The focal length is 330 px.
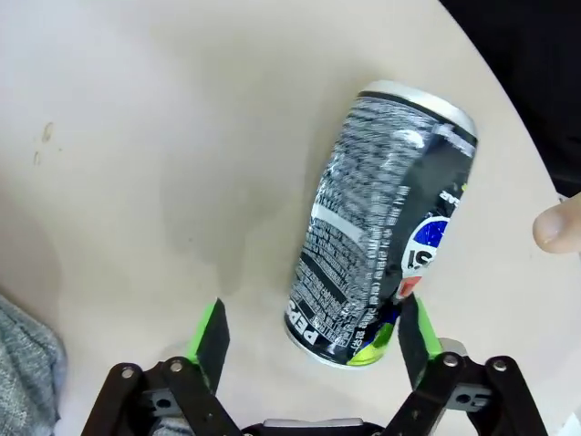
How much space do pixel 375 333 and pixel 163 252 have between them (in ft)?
0.337

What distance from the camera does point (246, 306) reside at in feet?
0.545

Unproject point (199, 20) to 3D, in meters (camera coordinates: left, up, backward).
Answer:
(0.038, 0.082, -0.118)

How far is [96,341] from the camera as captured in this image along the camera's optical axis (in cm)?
15.8

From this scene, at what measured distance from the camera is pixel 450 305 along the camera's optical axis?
19.3 cm

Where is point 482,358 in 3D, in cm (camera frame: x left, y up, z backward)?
(-15.9, -11.6, -22.4)

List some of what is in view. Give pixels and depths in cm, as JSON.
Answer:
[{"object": "tabletop", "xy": [164, 136], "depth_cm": 13.2}]

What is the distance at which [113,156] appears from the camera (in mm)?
130

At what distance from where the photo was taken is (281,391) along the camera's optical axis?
193 millimetres

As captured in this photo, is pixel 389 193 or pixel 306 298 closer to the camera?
pixel 389 193

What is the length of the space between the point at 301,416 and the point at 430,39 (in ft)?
0.807

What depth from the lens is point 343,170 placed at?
0.409ft

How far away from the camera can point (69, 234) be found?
0.137m

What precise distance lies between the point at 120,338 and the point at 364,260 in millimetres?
139

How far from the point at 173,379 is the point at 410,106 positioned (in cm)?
12.0

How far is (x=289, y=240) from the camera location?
0.518 feet

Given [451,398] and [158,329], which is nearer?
[451,398]

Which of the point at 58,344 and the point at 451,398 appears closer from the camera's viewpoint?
the point at 451,398
